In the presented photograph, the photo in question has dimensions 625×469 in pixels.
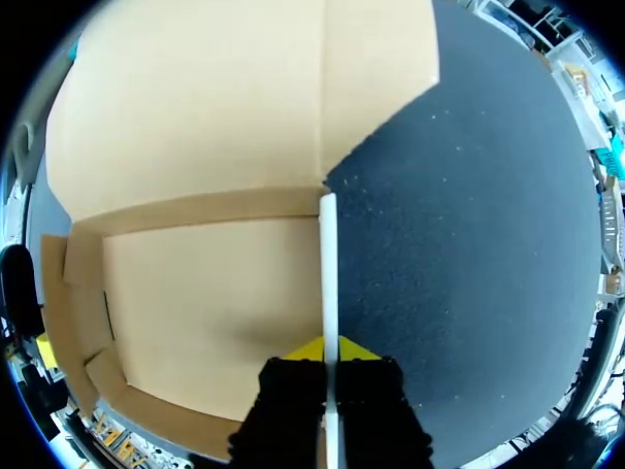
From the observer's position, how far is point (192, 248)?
11.0 cm

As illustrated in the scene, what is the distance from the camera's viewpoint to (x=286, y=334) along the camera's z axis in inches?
4.13

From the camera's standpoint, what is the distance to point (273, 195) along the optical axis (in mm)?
110

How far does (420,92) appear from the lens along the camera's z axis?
11.4cm

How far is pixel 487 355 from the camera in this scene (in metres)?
0.099

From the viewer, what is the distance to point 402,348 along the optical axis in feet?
0.339

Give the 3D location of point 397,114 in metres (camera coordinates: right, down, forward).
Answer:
(0.051, -0.077, 0.113)

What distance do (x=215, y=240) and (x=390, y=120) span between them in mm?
124

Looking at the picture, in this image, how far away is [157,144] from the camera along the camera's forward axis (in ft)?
0.366

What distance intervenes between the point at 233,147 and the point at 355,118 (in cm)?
7.3

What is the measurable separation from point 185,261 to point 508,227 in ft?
0.697

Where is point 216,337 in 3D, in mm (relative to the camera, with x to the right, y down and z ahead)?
(-57, 58, 107)

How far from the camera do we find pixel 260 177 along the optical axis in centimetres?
11.1

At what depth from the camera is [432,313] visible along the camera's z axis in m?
0.104

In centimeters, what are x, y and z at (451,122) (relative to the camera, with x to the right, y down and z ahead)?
(9.2, -8.1, 11.2)

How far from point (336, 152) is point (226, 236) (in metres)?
0.075

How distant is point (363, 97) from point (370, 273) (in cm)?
10.8

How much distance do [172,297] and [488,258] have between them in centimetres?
19.9
